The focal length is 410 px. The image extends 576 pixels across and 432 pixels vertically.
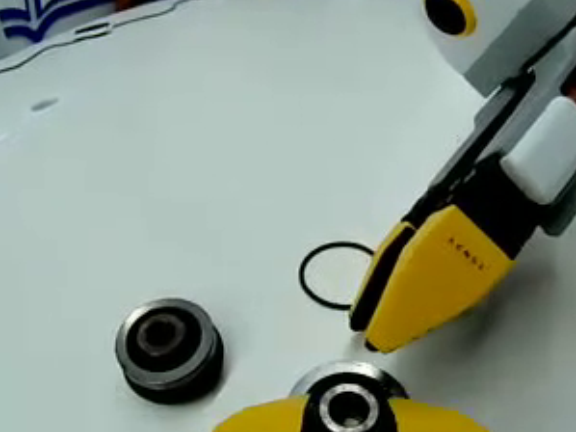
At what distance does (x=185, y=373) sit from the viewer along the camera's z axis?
0.14 m

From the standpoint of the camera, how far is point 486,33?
141mm

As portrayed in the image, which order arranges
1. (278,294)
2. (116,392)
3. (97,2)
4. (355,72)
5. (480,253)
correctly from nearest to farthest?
(480,253) → (116,392) → (278,294) → (355,72) → (97,2)

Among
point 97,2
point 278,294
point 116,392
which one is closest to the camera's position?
point 116,392

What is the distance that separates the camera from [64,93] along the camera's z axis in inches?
18.16

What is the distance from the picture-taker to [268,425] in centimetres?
8.8

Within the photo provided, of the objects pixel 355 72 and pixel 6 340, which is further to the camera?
pixel 355 72

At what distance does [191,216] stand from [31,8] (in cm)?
233.1

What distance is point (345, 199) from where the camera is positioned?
0.24 m

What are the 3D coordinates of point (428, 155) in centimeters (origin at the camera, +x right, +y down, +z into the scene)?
(10.1, -4.4, 28.0)

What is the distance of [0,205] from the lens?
0.865ft

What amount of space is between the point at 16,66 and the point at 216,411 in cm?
84.8

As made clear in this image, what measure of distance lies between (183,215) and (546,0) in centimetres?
21.6

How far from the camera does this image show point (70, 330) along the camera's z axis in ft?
0.57

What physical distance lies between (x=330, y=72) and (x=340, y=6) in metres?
0.51

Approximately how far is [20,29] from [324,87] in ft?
7.27

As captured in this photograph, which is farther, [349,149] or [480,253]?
[349,149]

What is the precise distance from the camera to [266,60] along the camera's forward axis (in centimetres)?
48.5

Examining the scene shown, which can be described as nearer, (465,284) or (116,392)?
(465,284)

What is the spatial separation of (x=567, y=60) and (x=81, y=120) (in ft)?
1.35

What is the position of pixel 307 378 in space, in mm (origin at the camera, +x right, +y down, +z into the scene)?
(6, 56, 134)

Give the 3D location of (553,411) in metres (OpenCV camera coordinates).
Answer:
(0.102, 0.079, 0.122)

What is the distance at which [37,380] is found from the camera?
150 mm
